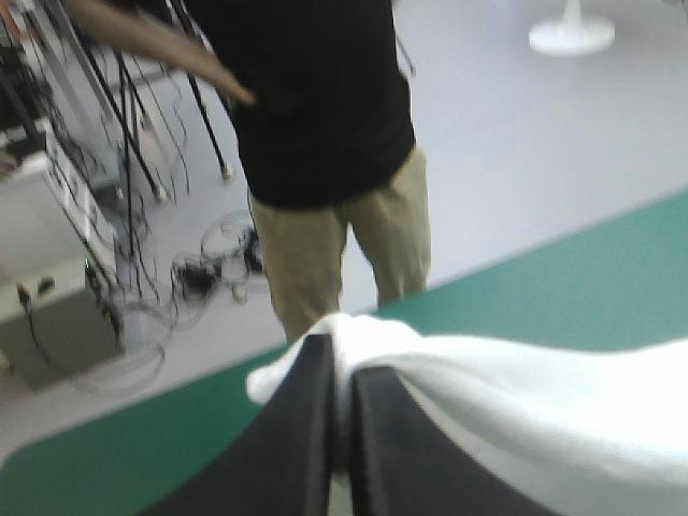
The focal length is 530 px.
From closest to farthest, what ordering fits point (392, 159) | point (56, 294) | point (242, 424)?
point (242, 424) < point (392, 159) < point (56, 294)

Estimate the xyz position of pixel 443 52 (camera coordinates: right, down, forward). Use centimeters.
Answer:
(62.0, -107.6, 319.9)

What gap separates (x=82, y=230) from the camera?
2.052 meters

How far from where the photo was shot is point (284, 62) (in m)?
0.780

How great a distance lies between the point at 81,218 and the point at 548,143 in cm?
197.1

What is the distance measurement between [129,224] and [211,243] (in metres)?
0.406

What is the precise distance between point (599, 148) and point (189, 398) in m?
2.055

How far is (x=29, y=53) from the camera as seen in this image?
2.485 metres

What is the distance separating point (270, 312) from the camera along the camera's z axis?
6.702 feet

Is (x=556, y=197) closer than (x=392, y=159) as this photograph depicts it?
No

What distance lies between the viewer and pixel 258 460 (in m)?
0.070

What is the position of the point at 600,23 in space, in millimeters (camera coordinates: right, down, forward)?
(1430, -1146, 2952)

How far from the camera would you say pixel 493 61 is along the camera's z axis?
2.985 meters

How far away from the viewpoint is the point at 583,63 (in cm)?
277.6

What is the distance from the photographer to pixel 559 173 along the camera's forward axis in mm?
2169

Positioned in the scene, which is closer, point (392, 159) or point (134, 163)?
point (392, 159)

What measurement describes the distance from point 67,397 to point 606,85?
2.680 metres
